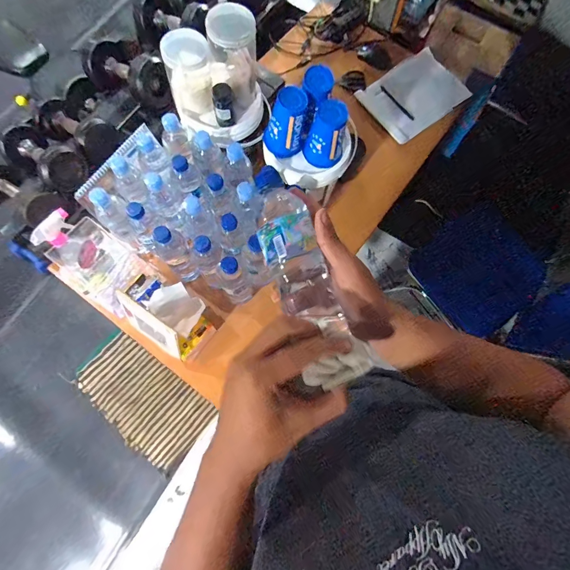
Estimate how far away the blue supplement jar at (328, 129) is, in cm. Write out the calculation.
Opposite edges: (340, 101), (315, 167)
Actual span ≈ 14.5 cm
Apparent span = √((340 - 315)² + (167 - 101)²) = 71 px
Focal length ≈ 340 px
Depth = focal length × actual span / apparent span = 340 × 14.5 / 71 = 69.4 cm
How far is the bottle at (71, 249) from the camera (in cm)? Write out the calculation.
Opposite edges: (39, 224), (111, 268)
Actual span ≈ 19.8 cm
Apparent span = √((111 - 39)² + (268 - 224)²) = 84 px
Depth = focal length × actual span / apparent span = 340 × 19.8 / 84 = 80.1 cm
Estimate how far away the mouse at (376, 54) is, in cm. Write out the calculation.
Opposite edges: (358, 46), (391, 67)
Actual span ≈ 13.7 cm
Apparent span = √((391 - 358)² + (67 - 46)²) = 39 px
Depth = focal length × actual span / apparent span = 340 × 13.7 / 39 = 119.4 cm
